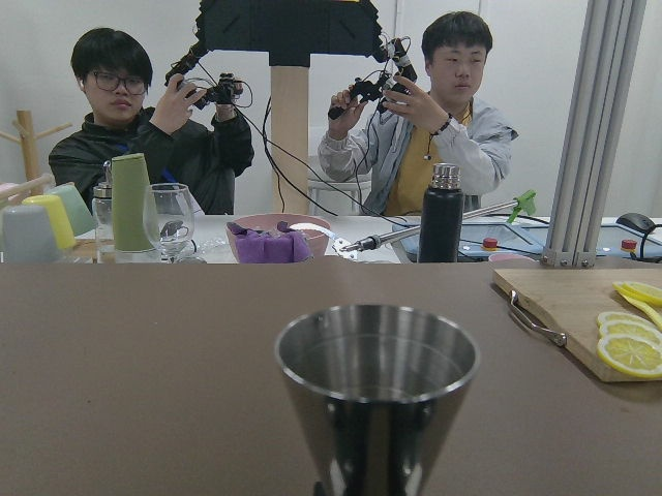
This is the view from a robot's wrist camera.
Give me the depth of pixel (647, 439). That's 13.8 in.
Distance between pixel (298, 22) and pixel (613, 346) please Just about 39.4 in.
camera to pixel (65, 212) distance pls Roughly 31.8 in from the viewpoint.
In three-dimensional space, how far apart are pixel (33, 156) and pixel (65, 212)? Roughly 8.8 in in a straight line.
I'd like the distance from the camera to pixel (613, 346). The depth is 16.9 in.
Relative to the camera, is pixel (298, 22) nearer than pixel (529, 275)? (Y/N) N
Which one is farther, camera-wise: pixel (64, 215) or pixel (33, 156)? That would be pixel (33, 156).
